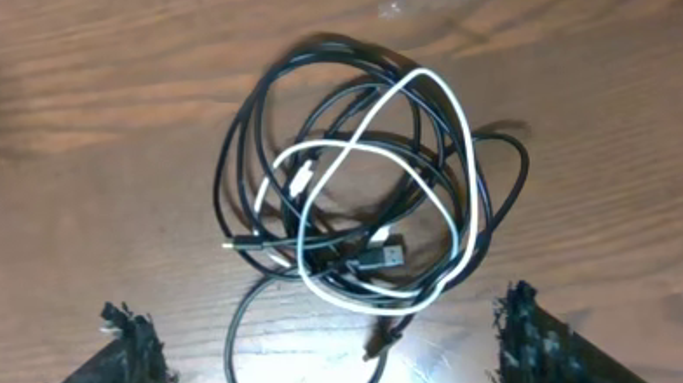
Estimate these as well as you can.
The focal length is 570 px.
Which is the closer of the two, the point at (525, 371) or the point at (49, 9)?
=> the point at (525, 371)
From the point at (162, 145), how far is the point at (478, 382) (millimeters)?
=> 274 mm
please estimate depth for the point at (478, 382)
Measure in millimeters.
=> 389 mm
